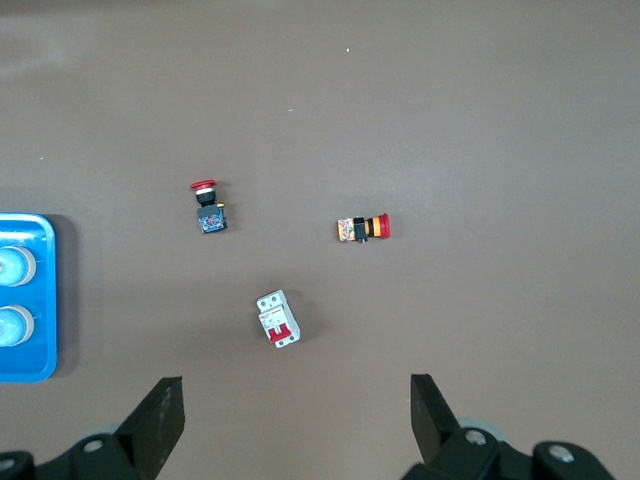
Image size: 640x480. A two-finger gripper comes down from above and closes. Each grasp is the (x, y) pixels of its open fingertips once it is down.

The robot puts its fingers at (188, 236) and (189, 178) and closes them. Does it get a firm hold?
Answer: No

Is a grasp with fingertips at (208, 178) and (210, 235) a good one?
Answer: Yes

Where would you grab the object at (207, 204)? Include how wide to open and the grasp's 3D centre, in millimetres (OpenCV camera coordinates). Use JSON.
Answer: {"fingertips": [[195, 210], [232, 202]], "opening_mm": 61, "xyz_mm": [-169, -54, 602]}

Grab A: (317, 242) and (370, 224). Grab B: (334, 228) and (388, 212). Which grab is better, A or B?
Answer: B

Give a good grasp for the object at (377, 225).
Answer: [[360, 210], [365, 247]]

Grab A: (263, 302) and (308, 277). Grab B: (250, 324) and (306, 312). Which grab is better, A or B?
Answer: B

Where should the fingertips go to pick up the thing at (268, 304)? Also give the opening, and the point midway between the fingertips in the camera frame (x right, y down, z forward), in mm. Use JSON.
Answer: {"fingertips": [[261, 326], [295, 311]], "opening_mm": 57, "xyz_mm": [-65, 115, 574]}

